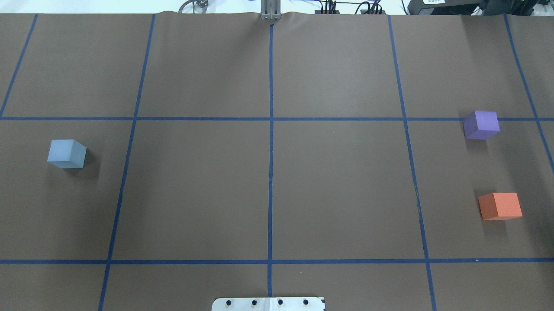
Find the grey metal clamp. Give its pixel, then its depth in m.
(203, 4), 1.169 m
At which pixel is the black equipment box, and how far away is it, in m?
(415, 7), 1.142 m
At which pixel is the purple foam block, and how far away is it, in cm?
(478, 125), 83.6 cm
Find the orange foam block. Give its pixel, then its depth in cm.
(499, 206), 75.5 cm
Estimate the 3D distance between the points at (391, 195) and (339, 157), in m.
0.172
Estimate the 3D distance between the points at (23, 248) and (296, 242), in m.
0.685
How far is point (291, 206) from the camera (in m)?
0.808
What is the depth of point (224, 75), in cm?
95.1
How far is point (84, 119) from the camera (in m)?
0.892
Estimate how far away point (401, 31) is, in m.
1.025
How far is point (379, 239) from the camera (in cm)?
78.5
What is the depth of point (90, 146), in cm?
85.9
